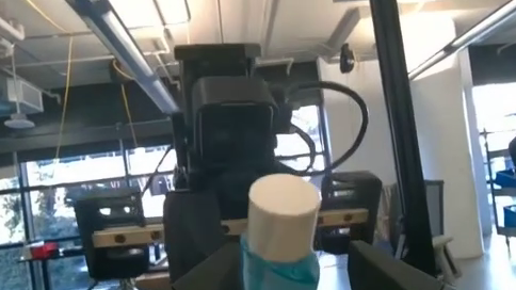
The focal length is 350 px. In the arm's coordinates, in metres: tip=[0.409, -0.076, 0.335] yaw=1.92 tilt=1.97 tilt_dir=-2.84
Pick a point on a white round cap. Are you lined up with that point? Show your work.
White round cap: at (284, 196)
Spot straight below the gripper: (298, 251)
Gap right in the picture ≈ -0.002 m
Gap up in the picture ≈ 0.000 m
Picture right, in the arm's axes = (cos(yaw), sin(yaw)) = (cos(1.92), sin(1.92)) = (-0.342, 0.940)
Picture up, in the arm's axes = (-sin(yaw), cos(yaw)) = (-0.940, -0.342)
Move = gap right * picture right + gap up * picture up = -0.002 * (-0.342, 0.940) + 0.000 * (-0.940, -0.342) = (0.001, -0.002) m
Goal = tip + move = (0.409, -0.076) + (0.001, -0.002) = (0.410, -0.078) m
Length of the move = sqrt(0.001^2 + (-0.002)^2) = 0.002 m
Lined up (within 0.02 m)? 0.002 < 0.02, so yes
